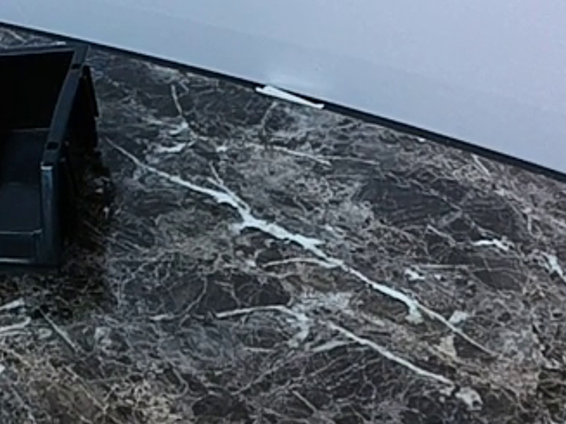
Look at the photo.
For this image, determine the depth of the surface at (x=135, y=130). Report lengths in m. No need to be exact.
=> 0.47 m
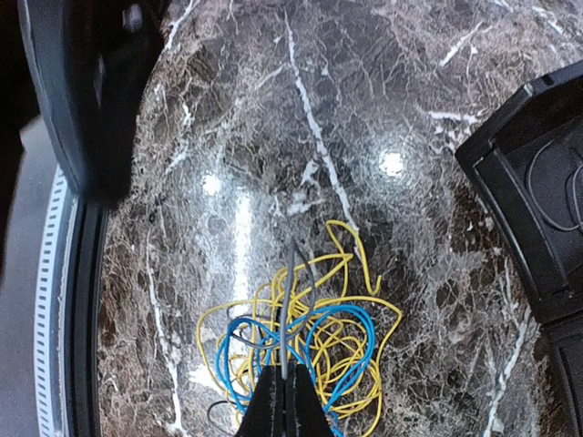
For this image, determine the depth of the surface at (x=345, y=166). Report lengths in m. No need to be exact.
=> 0.22 m
